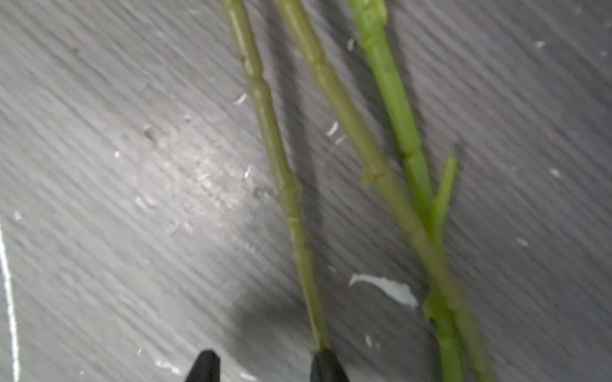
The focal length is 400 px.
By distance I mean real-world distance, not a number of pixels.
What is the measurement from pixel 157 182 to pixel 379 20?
63 millimetres

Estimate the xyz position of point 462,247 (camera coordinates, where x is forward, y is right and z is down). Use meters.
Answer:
(0.095, 0.034, 0.011)

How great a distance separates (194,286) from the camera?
0.105 metres

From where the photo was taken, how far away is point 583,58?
0.080 metres

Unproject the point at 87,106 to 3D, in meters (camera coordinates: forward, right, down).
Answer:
(0.092, -0.054, -0.020)

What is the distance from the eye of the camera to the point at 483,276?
0.316 feet

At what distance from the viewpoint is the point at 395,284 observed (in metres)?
0.099

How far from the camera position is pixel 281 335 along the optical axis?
0.107 meters

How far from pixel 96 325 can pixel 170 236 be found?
37 millimetres

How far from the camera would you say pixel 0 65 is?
0.296 ft

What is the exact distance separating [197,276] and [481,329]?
69 millimetres

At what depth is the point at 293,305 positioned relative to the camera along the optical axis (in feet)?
0.340

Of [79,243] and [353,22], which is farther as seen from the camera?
[79,243]

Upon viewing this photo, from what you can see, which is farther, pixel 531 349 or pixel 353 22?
pixel 531 349

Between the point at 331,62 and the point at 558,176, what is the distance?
0.052 metres

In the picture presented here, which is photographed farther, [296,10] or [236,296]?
[236,296]

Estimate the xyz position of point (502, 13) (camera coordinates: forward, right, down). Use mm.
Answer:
(78, 38, -33)

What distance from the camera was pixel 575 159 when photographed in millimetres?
86

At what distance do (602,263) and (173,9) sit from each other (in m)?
0.106

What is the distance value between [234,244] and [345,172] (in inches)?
1.27

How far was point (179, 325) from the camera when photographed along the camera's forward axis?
0.109m
